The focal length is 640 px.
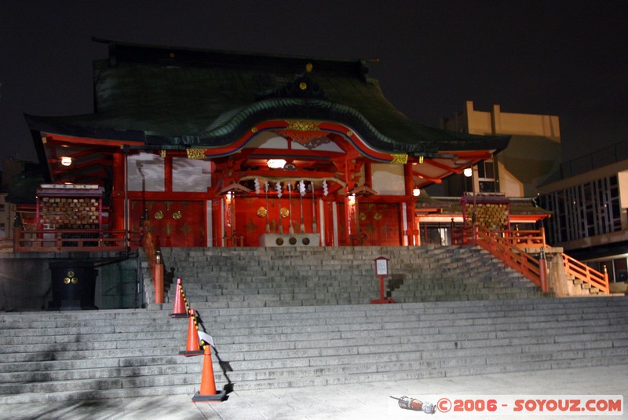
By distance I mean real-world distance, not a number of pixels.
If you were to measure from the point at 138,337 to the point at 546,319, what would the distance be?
8.01 m

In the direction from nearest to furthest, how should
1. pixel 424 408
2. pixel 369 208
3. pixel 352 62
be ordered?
pixel 424 408
pixel 369 208
pixel 352 62

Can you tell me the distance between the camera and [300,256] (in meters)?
17.2

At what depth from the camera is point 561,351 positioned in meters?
11.5

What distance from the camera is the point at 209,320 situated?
11.5 m

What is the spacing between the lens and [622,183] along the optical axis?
27.7m

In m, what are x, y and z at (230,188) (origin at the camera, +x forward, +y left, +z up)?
(19.41, 2.55, 0.66)

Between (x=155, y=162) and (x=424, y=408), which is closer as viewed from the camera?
(x=424, y=408)

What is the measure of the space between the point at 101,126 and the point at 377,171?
9610mm

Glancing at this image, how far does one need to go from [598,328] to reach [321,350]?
601 cm

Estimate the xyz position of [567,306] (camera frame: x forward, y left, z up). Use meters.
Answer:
(13.85, -5.52, -2.09)

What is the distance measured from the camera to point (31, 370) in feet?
31.1

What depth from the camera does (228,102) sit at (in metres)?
22.8

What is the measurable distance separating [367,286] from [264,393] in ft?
22.8

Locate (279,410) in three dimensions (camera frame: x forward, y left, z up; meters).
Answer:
(7.89, 0.43, -2.47)

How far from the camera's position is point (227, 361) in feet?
33.6

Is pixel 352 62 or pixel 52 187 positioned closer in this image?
pixel 52 187

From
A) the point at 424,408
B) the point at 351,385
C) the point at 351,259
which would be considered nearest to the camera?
the point at 424,408

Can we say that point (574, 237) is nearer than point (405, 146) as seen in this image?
No

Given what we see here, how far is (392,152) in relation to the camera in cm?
1995

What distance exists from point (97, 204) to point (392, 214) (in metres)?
10.4

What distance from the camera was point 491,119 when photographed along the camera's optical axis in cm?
3591

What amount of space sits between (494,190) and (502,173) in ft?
4.41
